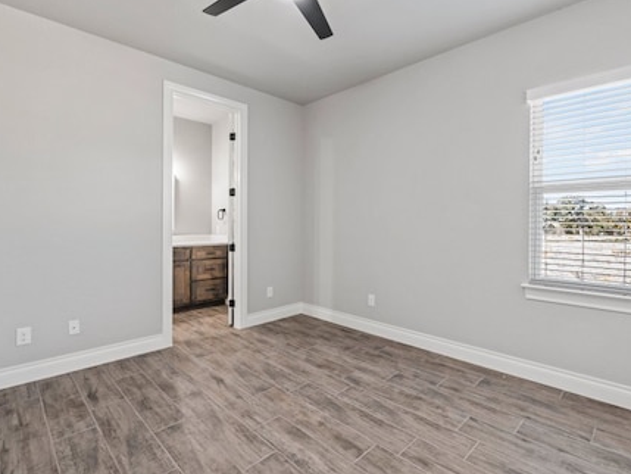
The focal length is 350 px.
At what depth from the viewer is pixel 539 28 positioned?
2.39 metres

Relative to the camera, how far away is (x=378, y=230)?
367 cm

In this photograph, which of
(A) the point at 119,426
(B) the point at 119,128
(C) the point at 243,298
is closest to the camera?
(A) the point at 119,426

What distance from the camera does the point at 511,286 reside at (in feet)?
8.77

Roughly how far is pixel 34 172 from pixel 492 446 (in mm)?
3501

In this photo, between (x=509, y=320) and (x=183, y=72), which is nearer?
(x=509, y=320)

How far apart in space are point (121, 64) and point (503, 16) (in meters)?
3.11

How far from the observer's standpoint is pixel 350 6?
7.53ft

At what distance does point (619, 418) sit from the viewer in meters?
2.09

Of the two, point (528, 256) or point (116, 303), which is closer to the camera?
point (528, 256)

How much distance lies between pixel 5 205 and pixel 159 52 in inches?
67.5

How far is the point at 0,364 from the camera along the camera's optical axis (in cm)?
262

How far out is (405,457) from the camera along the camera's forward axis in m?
1.85

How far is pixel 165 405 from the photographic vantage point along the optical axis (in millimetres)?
2392

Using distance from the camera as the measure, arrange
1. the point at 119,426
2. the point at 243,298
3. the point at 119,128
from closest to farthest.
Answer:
1. the point at 119,426
2. the point at 119,128
3. the point at 243,298

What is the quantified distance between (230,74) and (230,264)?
2050 mm

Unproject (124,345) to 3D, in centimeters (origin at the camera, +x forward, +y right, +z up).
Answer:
(315, -162, -91)

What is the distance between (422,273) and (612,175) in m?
1.62

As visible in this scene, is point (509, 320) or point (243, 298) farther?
point (243, 298)

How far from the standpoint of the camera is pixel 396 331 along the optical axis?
138 inches

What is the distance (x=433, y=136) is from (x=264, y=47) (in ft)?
5.57

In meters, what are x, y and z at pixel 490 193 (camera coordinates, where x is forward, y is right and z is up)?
(2.75, 1.43, 0.36)

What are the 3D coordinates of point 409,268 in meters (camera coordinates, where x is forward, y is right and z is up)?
(3.39, 0.93, -0.30)
